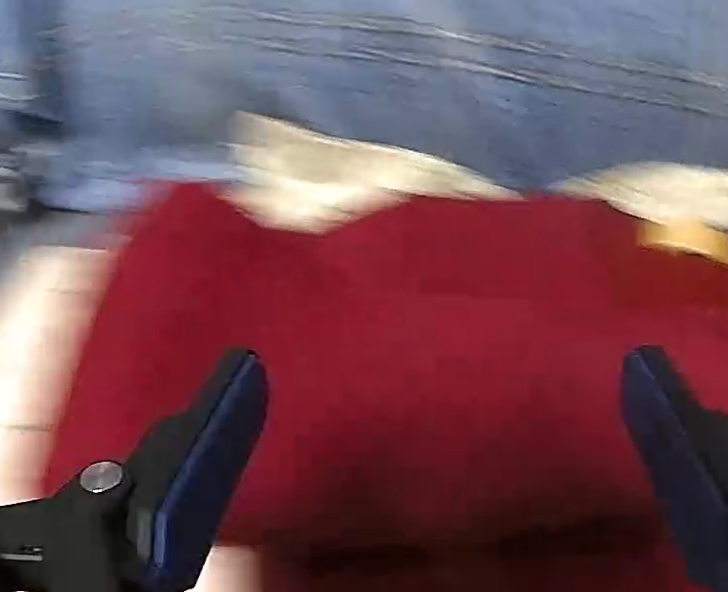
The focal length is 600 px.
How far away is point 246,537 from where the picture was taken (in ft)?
0.563

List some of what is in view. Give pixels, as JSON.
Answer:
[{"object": "sweater", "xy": [533, 358]}]

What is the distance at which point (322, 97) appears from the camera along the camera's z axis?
0.351 meters

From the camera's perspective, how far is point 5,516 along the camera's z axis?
0.079 metres

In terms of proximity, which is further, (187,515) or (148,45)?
(148,45)

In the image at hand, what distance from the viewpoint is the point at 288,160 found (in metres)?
0.341

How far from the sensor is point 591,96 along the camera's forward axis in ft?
1.120

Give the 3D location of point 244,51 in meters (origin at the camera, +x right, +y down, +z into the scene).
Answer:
(-0.074, -0.142, 0.341)

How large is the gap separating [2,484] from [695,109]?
0.424m

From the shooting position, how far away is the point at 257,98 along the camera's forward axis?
1.160 feet

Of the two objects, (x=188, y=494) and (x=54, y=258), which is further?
(x=54, y=258)

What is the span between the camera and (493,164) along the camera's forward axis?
0.364 m

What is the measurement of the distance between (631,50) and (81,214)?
350 millimetres

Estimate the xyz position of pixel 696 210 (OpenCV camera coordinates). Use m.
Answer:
(0.187, -0.044, 0.309)

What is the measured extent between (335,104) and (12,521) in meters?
0.314

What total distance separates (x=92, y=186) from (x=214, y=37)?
118mm

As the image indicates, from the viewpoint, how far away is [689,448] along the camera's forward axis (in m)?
0.082

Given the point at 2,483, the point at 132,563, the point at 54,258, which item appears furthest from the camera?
the point at 54,258
